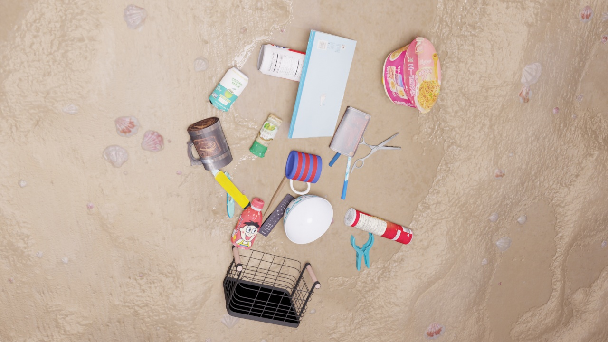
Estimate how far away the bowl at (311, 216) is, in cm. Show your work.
Opposite edges: (283, 218), (333, 218)
Real size parallel to the image plane ≈ 13.6 cm
Size in the image = 333 - 283 = 50 px
Focal length ≈ 440 px
Distance = focal length * real size / size in the image = 440 * 13.6 / 50 = 119.7 cm
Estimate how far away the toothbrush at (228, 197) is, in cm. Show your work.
Opposite edges: (228, 172), (231, 218)
Real size parallel to the image plane ≈ 12.1 cm
Size in the image = sqrt((231 - 228)^2 + (218 - 172)^2) = 46 px
Distance = focal length * real size / size in the image = 440 * 12.1 / 46 = 115.7 cm
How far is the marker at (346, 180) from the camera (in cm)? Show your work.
Opposite edges: (350, 156), (342, 199)
Real size parallel to the image plane ≈ 12.3 cm
Size in the image = sqrt((350 - 342)^2 + (199 - 156)^2) = 44 px
Distance = focal length * real size / size in the image = 440 * 12.3 / 44 = 123.0 cm
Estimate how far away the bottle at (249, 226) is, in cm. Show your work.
Opposite edges: (260, 198), (237, 247)
Real size parallel to the image plane ≈ 14.6 cm
Size in the image = sqrt((260 - 237)^2 + (247 - 198)^2) = 54 px
Distance = focal length * real size / size in the image = 440 * 14.6 / 54 = 119.0 cm
